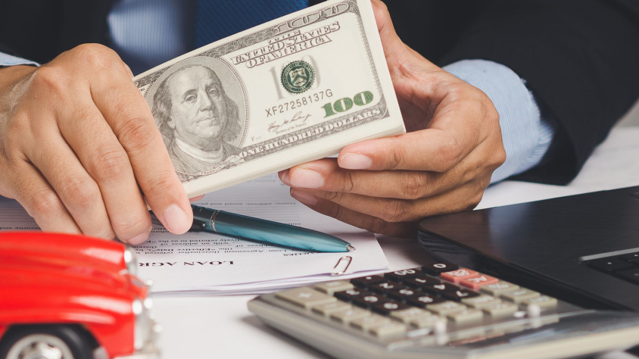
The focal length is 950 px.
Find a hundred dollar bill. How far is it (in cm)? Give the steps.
Pixel: (275, 95)
Edge pixels: (162, 134), (384, 57)
Apparent size = sqrt((384 - 162)^2 + (134 - 57)^2) = 235 px
True size ≈ 13.3 cm
Distance = focal length * true size / apparent size = 950 * 13.3 / 235 = 53.8 cm
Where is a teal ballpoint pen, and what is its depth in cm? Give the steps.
Pixel: (265, 231)
Edge pixels: (192, 216), (352, 249)
Apparent size = sqrt((352 - 192)^2 + (249 - 216)^2) = 163 px
True size ≈ 8.9 cm
Distance = focal length * true size / apparent size = 950 * 8.9 / 163 = 51.9 cm
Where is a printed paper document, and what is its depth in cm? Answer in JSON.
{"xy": [192, 248], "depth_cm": 51.6}
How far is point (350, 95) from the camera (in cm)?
52.9
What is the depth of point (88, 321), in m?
0.355
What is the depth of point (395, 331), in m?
0.374
